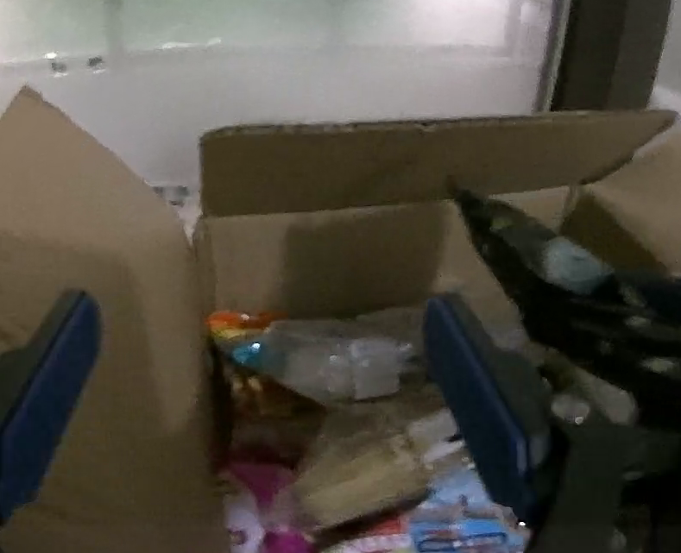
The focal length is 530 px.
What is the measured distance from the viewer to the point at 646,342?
0.459 ft

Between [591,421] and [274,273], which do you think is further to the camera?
[274,273]

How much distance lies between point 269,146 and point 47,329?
12.1 cm

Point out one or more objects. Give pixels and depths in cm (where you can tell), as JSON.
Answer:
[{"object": "clear plastic pack", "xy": [337, 363]}, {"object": "pink wrapper", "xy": [270, 549], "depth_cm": 18.4}, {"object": "tan bar-like pack", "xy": [366, 474], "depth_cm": 18.6}]

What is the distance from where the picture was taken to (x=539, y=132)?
223 millimetres

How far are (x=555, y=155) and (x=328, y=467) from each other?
0.604ft

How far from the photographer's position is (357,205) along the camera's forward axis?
0.275m

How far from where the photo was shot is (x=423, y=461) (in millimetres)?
183

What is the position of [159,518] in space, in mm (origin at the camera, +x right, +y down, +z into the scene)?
(-52, 78, 147)

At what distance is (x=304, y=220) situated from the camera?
0.300 meters

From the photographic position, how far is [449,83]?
1.119ft

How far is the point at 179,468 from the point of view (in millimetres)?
173

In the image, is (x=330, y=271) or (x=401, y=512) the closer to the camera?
(x=401, y=512)

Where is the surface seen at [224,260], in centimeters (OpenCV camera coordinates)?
(-6.7, -0.9, 30.3)

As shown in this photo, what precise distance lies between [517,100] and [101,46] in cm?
29.8

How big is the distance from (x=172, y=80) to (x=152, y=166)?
0.057 m

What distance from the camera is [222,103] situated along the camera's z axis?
292 mm
